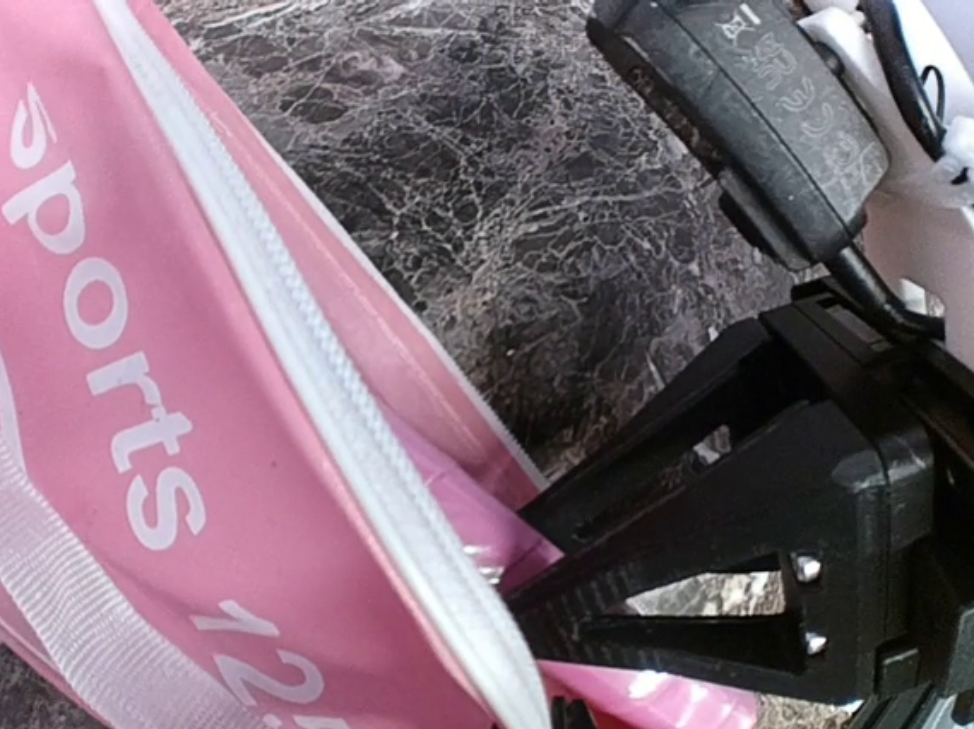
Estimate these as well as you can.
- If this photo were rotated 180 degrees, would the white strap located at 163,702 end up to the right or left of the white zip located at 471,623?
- right
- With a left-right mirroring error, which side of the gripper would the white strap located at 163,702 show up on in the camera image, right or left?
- right
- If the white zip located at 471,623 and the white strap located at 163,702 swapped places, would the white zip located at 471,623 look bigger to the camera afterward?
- no
